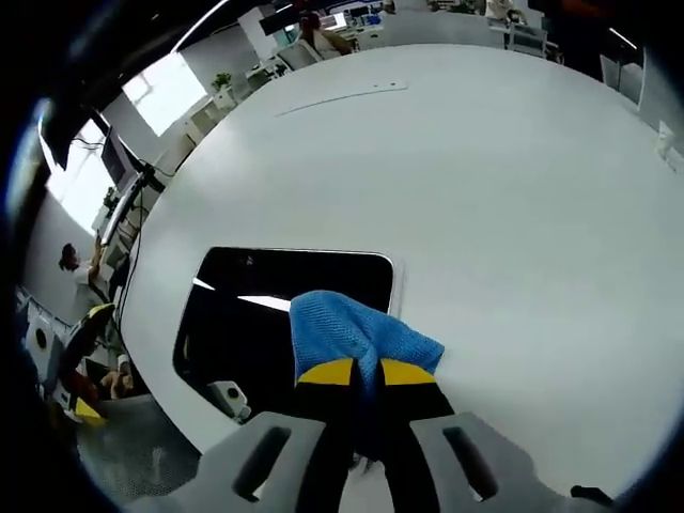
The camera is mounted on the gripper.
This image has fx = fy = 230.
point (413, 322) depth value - 5 inches
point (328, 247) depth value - 7 inches
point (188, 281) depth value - 9 inches
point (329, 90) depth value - 16 inches
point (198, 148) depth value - 24 inches
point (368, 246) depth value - 7 inches
